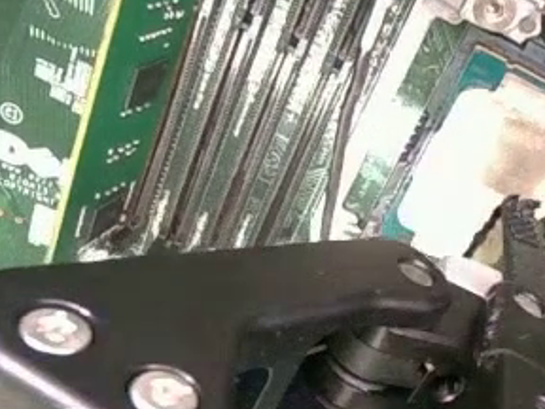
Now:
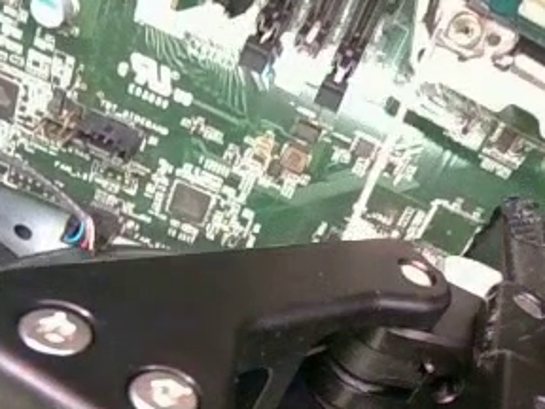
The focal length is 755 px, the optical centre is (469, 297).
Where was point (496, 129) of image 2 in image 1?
hidden
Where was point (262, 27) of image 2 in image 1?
hidden
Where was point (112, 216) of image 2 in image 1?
hidden
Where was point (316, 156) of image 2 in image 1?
hidden
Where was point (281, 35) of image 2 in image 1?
hidden
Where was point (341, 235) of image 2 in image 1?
out of view
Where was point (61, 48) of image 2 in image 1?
out of view
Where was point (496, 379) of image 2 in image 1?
on the gripper
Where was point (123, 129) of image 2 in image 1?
hidden
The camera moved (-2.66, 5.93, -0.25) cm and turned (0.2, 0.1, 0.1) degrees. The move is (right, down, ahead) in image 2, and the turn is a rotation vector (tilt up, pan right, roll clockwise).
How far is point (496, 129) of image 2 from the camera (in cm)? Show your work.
In image 1: hidden, so can't triangulate
Depth ≈ 21.2 cm
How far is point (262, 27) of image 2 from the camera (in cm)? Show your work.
In image 1: hidden, so can't triangulate
Depth ≈ 18.3 cm
